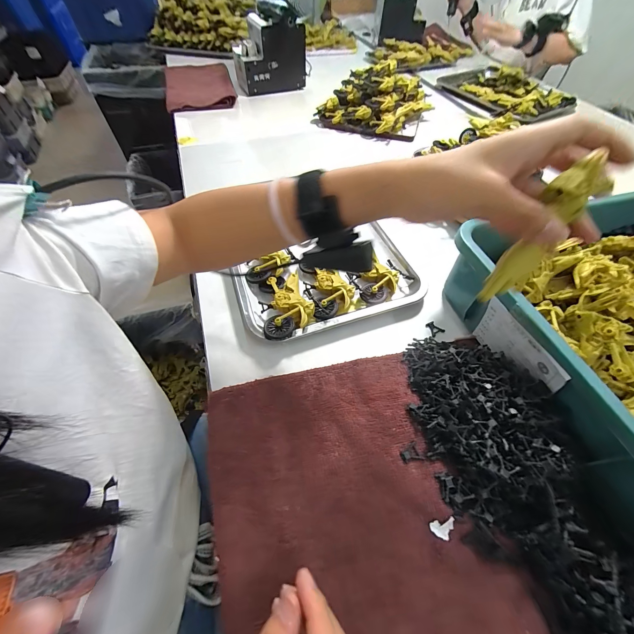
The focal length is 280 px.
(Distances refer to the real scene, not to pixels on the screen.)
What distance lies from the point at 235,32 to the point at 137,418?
50.80 inches

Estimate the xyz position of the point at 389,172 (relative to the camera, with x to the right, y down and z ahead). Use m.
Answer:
(0.052, -0.104, 0.200)

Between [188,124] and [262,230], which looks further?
[188,124]

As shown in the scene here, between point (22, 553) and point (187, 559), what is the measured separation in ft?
0.66

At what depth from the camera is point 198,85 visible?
0.85 metres

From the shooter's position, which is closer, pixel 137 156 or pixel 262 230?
pixel 262 230

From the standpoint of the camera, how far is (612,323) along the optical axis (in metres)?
0.30

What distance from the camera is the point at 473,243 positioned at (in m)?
0.34

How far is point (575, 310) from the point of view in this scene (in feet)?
1.06

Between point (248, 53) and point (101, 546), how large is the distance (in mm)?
1053

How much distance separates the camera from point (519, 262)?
199mm

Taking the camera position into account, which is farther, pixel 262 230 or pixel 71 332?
pixel 262 230

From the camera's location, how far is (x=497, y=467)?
0.829 feet

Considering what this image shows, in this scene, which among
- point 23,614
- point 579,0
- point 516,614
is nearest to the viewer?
point 23,614

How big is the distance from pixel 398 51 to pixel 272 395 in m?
1.16

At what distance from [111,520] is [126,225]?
217 millimetres

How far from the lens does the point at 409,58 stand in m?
0.91

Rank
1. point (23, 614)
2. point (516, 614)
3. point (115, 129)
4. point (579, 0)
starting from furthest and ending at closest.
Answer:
point (115, 129)
point (579, 0)
point (516, 614)
point (23, 614)

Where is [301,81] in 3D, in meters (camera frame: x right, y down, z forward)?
(-0.046, -0.681, 0.808)

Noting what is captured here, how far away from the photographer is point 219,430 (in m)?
0.29

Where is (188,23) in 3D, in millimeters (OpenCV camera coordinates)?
(-462, -1056, 1003)

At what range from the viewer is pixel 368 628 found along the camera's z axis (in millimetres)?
214

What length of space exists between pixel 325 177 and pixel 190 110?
781 millimetres
